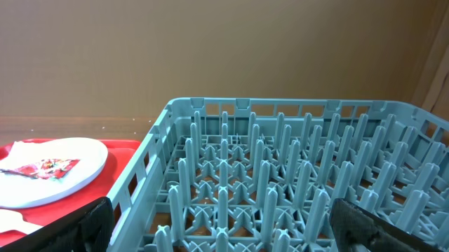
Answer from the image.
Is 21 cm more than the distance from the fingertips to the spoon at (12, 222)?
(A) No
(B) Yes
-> (A) No
